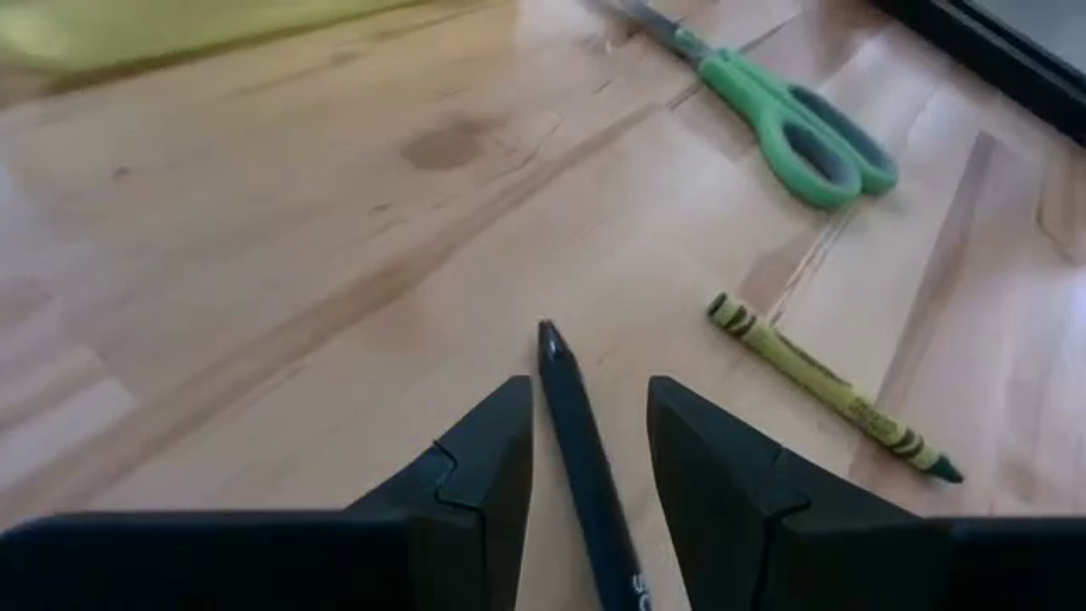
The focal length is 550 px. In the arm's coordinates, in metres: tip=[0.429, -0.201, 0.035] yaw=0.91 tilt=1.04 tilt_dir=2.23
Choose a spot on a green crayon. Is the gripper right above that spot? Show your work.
Green crayon: pixel (827, 386)
Where the gripper would land: (540, 460)
Error right in the picture ≈ 0.093 m
Error up in the picture ≈ 0.033 m
Picture right, in the arm's axes = (cos(yaw), sin(yaw)) = (cos(0.91), sin(0.91)) = (0.614, 0.790)
Picture up, in the arm's axes = (-sin(yaw), cos(yaw)) = (-0.790, 0.614)
Move = error right * picture right + error up * picture up = 0.093 * (0.614, 0.790) + 0.033 * (-0.790, 0.614) = (0.031, 0.094) m
Target = tip + move = (0.429, -0.201) + (0.031, 0.094) = (0.460, -0.107) m
Length of the move = sqrt(0.031^2 + 0.094^2) = 0.099 m
Lined up (within 0.02 m)? 0.099 >= 0.02, so no
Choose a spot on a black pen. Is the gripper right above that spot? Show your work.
Black pen: pixel (584, 459)
Where the gripper would land: (540, 460)
Error right in the picture ≈ 0.009 m
Error up in the picture ≈ 0.000 m
Picture right, in the arm's axes = (cos(yaw), sin(yaw)) = (cos(0.91), sin(0.91)) = (0.614, 0.790)
Picture up, in the arm's axes = (-sin(yaw), cos(yaw)) = (-0.790, 0.614)
Move = error right * picture right + error up * picture up = 0.009 * (0.614, 0.790) + 0.000 * (-0.790, 0.614) = (0.006, 0.007) m
Target = tip + move = (0.429, -0.201) + (0.006, 0.007) = (0.435, -0.194) m
Length of the move = sqrt(0.006^2 + 0.007^2) = 0.009 m
Lined up (within 0.02 m)? 0.009 < 0.02, so yes
